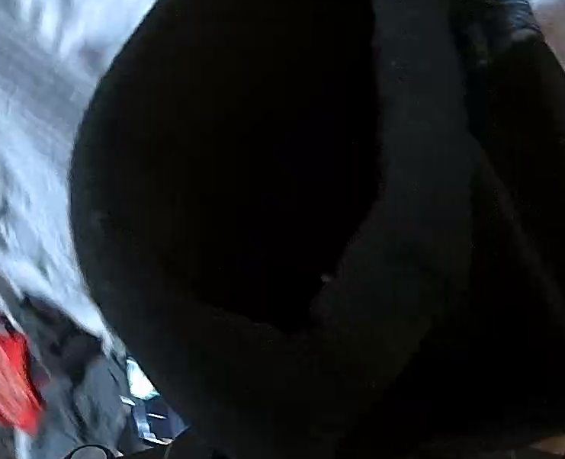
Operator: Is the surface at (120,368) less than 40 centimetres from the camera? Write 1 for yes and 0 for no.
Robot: 0
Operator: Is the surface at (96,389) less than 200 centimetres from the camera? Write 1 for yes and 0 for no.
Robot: 1
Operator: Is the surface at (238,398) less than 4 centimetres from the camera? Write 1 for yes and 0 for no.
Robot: 0
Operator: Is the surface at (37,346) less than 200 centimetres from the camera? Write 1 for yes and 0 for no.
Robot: 1
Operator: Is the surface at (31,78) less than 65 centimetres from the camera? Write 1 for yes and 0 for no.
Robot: 1
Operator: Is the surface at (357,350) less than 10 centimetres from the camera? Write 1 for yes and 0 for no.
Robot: 1
